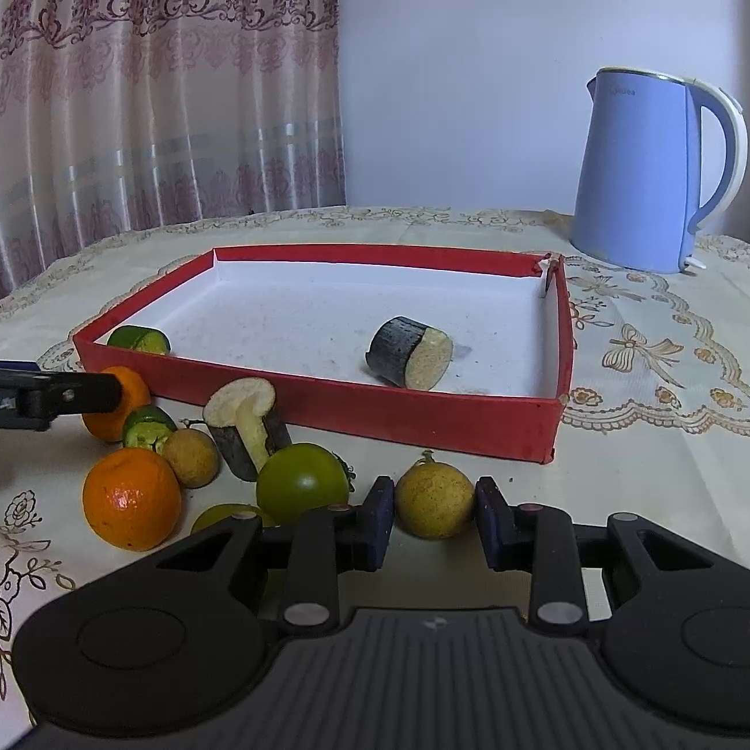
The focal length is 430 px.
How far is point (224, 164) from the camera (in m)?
0.945
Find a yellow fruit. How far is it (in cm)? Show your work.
Location: (436, 501)
Edge pixels: (400, 478), (468, 524)
Apparent size = √((468 - 400)² + (524 - 478)²) = 82 px
Real size ≈ 2.7 cm
Depth = focal length × real size / apparent size = 430 × 2.7 / 82 = 14.2 cm
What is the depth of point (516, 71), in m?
0.883
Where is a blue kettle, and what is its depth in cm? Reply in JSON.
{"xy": [641, 212], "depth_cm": 40.2}
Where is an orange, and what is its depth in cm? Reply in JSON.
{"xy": [131, 495], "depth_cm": 12.7}
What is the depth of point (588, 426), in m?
0.211
